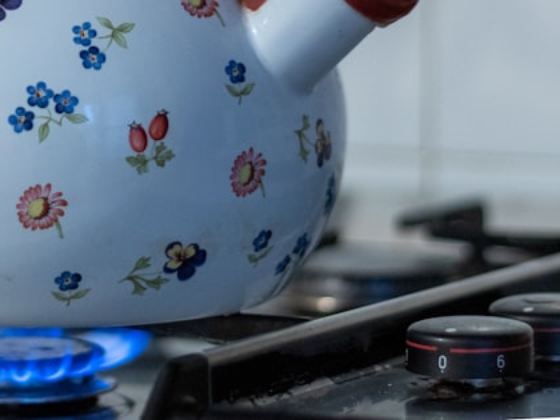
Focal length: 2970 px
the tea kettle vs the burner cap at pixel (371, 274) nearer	The tea kettle.
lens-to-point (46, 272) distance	92cm.
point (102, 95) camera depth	91cm.
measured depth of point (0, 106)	91cm.
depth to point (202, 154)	92cm.
